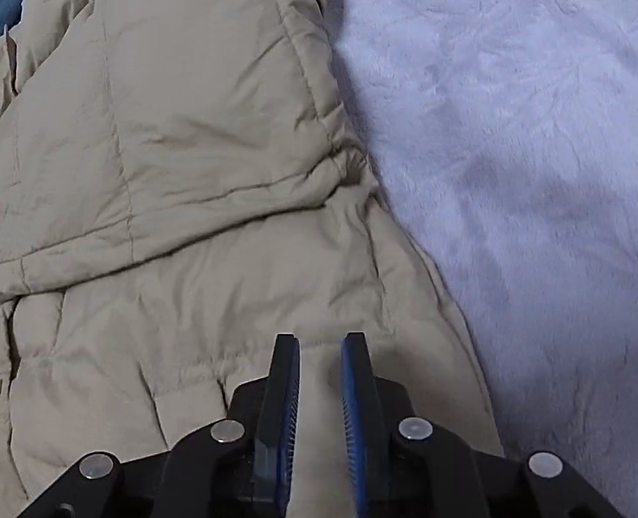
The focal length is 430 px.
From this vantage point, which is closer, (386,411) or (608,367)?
(386,411)

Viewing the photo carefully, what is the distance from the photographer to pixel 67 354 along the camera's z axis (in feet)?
0.664

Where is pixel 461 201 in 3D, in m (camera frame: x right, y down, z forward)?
(0.059, -0.024, 0.170)

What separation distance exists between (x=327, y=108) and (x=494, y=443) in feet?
0.473

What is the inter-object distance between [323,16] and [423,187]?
116 millimetres

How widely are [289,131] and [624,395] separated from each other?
6.75 inches

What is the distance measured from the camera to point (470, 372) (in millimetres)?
140

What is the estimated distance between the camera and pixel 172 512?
5.7 cm

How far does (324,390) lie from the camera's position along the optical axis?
153 mm

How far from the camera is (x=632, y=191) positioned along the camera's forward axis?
135 millimetres

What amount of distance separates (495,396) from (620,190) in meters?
0.096

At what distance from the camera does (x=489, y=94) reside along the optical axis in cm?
17.0

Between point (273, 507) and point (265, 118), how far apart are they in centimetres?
14.7

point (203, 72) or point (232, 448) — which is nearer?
point (232, 448)

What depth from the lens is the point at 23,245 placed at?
0.717ft

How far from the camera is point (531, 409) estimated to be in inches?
5.62

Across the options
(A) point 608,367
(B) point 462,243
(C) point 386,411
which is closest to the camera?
(C) point 386,411

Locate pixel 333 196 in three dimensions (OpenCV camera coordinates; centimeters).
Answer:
(0.6, -2.4, 16.6)

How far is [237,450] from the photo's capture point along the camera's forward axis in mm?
75

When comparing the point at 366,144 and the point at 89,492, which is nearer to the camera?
the point at 89,492

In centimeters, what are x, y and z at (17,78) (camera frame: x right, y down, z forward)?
(-25.1, -14.7, 26.8)

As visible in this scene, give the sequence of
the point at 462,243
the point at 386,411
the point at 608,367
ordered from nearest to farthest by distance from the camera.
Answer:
the point at 386,411
the point at 608,367
the point at 462,243

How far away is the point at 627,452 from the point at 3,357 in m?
0.353
